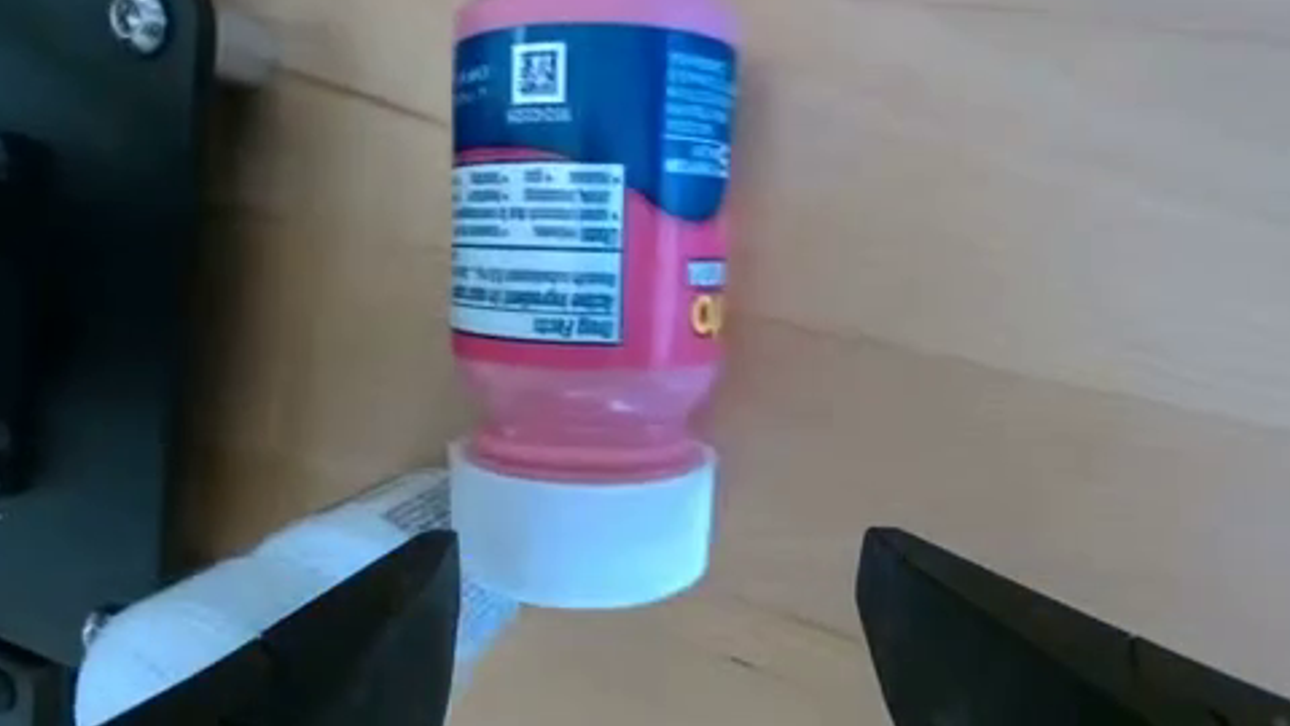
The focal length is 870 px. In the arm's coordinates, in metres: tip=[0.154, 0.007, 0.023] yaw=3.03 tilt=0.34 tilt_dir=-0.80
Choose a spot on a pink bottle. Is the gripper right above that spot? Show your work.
Pink bottle: pixel (587, 254)
Spot straight below the gripper: (657, 552)
Offset right in the picture: about -0.009 m
Offset up in the picture: about 0.039 m
Picture right, in the arm's axes = (cos(yaw), sin(yaw)) = (cos(3.03), sin(3.03)) = (-0.994, 0.111)
Picture up, in the arm's axes = (-sin(yaw), cos(yaw)) = (-0.111, -0.994)
Move = offset right * picture right + offset up * picture up = -0.009 * (-0.994, 0.111) + 0.039 * (-0.111, -0.994) = (0.005, -0.040) m
Goal = tip + move = (0.154, 0.007) + (0.005, -0.040) = (0.159, -0.033) m
Length of the move = sqrt(0.005^2 + (-0.040)^2) = 0.040 m
Lined up (within 0.02 m)? 0.040 >= 0.02, so no
